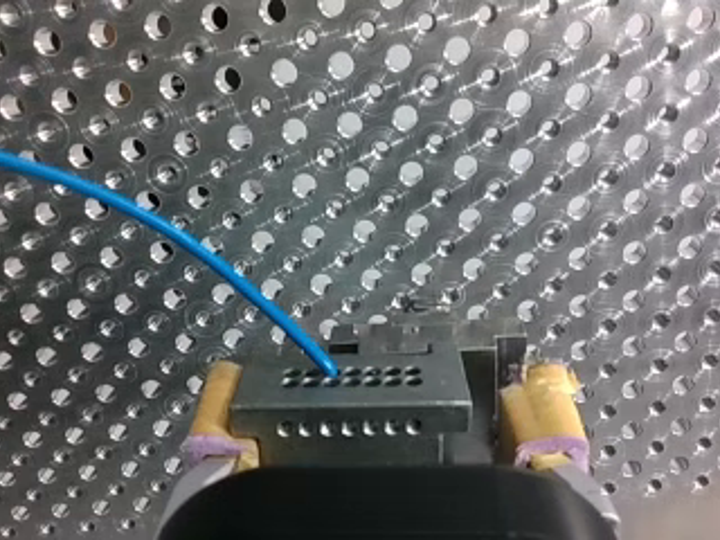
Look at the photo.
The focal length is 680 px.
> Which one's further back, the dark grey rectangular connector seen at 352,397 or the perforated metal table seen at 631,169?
perforated metal table
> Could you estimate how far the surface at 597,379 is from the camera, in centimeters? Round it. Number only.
27
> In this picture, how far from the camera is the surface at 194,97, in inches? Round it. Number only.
10
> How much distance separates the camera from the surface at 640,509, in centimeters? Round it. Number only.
30
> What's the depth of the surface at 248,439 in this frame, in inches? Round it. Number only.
5
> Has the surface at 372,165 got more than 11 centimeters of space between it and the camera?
Yes.
